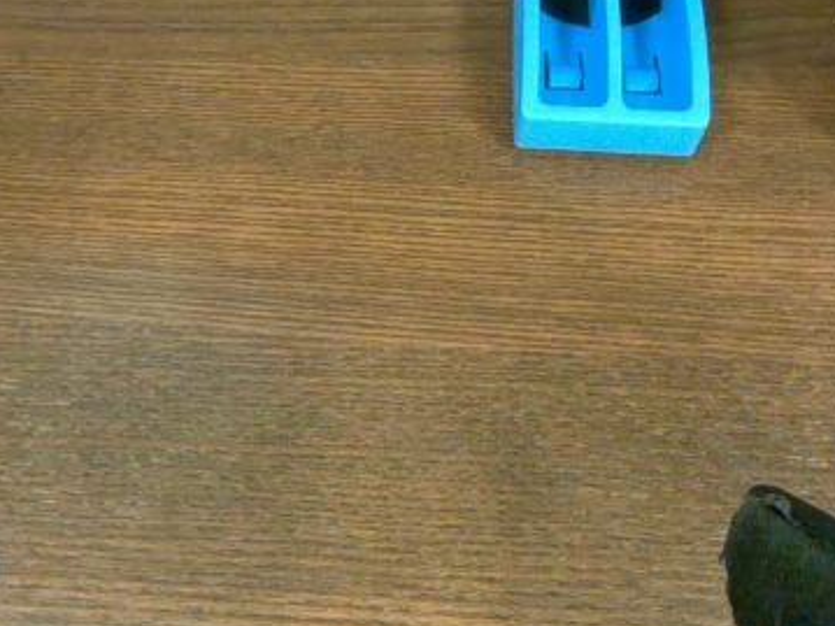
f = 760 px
Q1. How far forward, along the gripper's axis, is the blue whiteboard duster from the tips of the jaws, in centimeters?
A1. 16.0 centimeters

Q2. need to line up on the blue whiteboard duster, how much each way
Report lengths in centimeters.
A2. 7.2 centimeters right / 3.9 centimeters up

